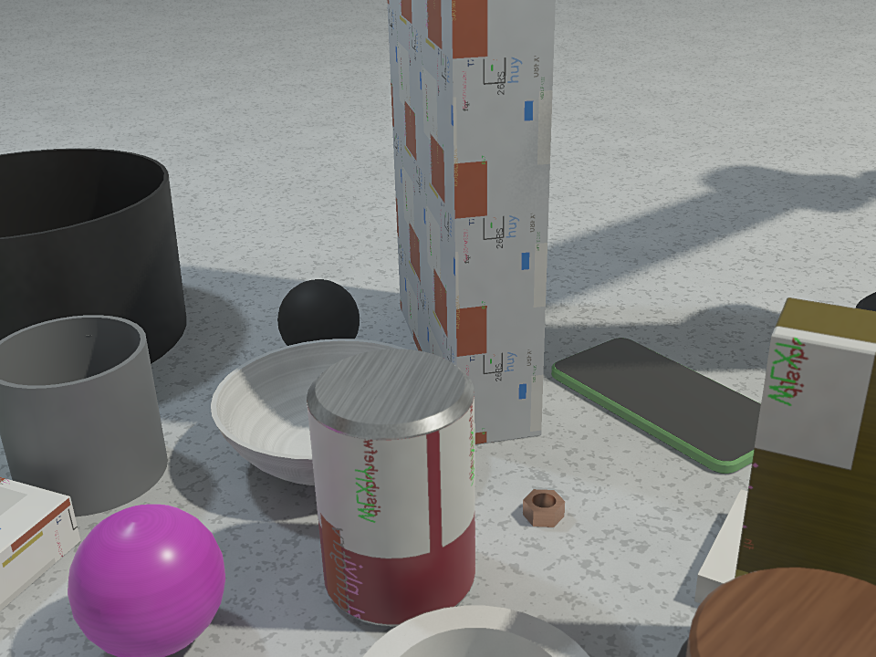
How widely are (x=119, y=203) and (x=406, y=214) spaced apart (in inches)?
9.93

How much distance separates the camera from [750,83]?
140.5 cm

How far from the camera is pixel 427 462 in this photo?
39.9 cm

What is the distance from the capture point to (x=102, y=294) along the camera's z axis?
0.623 meters

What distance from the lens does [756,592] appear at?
0.298 m

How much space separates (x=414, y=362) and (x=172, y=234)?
0.315 meters

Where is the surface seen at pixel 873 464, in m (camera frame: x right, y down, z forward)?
(0.153, 0.048, 0.336)

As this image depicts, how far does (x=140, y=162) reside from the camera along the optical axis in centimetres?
73.0

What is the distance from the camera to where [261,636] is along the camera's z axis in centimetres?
43.7

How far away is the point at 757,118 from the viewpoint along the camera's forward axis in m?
1.230

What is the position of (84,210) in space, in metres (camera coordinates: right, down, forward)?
(-0.285, -0.095, 0.771)

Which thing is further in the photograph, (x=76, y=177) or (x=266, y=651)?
(x=76, y=177)

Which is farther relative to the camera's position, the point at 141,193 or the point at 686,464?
the point at 141,193

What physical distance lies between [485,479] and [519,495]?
23 mm

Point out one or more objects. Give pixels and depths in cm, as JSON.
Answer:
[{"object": "phone", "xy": [666, 401], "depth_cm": 59.7}, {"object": "ball", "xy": [146, 581], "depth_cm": 39.2}]

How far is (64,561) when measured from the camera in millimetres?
487

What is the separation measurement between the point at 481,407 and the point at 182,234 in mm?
449

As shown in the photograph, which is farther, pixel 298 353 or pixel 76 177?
pixel 76 177
